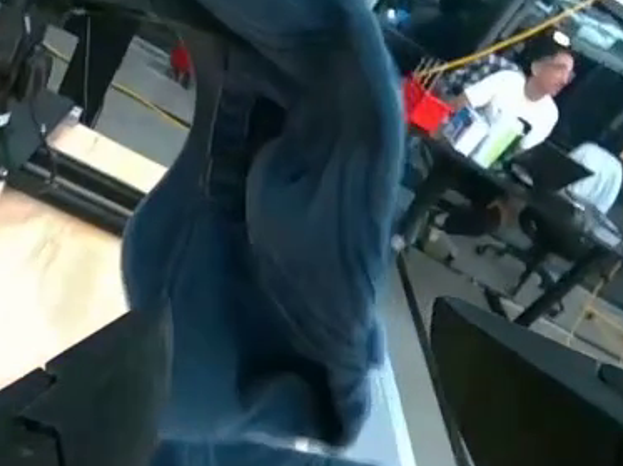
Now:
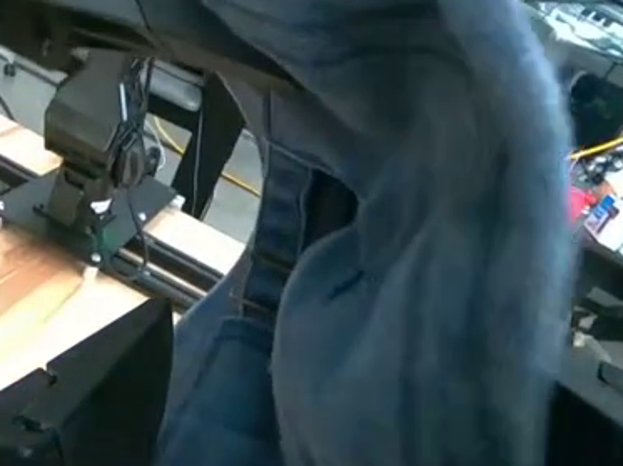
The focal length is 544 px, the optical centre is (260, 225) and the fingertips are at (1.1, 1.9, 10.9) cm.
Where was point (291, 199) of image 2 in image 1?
[238, 113]
